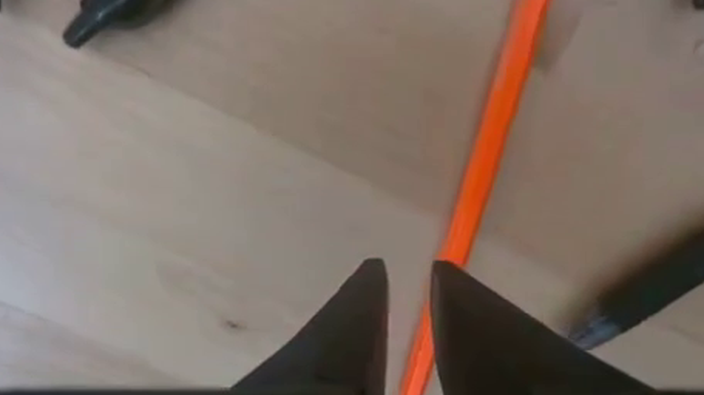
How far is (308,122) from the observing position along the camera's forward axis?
0.463 ft

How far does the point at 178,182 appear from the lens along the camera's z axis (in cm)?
15.1

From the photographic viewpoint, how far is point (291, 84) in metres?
0.137

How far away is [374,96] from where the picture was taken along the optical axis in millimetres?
137

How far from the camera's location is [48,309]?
0.564 ft

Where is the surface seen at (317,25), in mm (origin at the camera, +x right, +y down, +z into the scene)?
(-9, -45, 131)

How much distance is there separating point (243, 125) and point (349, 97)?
3.2 centimetres

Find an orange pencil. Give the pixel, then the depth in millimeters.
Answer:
(487, 150), 138 millimeters

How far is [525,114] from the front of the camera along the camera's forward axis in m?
0.135

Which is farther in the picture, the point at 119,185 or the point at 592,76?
the point at 119,185

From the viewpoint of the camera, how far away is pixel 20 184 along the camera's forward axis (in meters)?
0.155

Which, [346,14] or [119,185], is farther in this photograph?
[119,185]

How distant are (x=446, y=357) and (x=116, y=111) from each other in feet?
0.379

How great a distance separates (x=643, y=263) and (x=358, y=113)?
98mm

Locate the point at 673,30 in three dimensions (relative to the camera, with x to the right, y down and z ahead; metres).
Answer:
(0.083, -0.043, 0.125)

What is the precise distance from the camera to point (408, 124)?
13.9 centimetres

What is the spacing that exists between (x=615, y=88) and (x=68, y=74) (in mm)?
151
